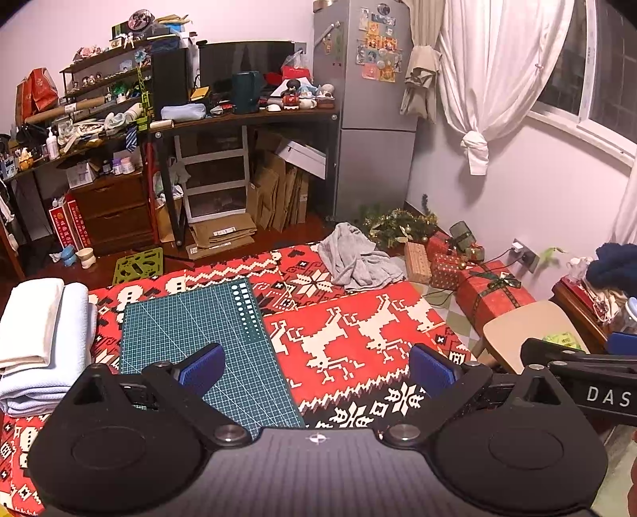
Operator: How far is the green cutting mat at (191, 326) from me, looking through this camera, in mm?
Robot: 540 mm
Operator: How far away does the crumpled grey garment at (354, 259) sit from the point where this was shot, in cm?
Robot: 68.8 cm
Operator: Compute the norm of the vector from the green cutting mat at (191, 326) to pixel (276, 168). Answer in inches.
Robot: 52.7 in
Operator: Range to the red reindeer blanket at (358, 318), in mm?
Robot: 575 mm
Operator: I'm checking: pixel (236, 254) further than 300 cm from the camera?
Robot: Nope
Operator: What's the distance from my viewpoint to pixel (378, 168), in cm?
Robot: 169.8 cm
